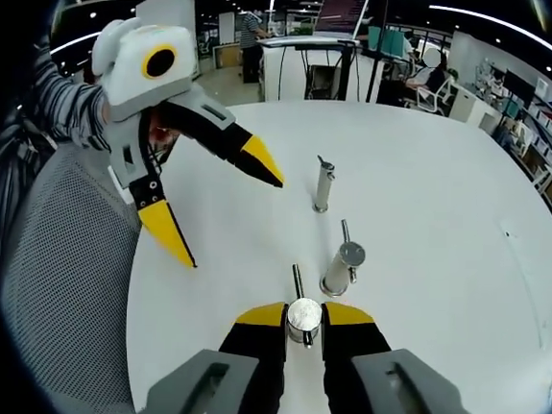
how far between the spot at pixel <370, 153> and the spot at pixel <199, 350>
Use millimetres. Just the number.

364

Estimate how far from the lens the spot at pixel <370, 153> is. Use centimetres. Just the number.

31.3

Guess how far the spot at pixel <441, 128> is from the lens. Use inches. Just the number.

16.7

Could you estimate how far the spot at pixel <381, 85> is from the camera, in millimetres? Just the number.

1722

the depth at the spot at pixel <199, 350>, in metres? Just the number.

0.138

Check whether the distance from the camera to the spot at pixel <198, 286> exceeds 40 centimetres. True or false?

false

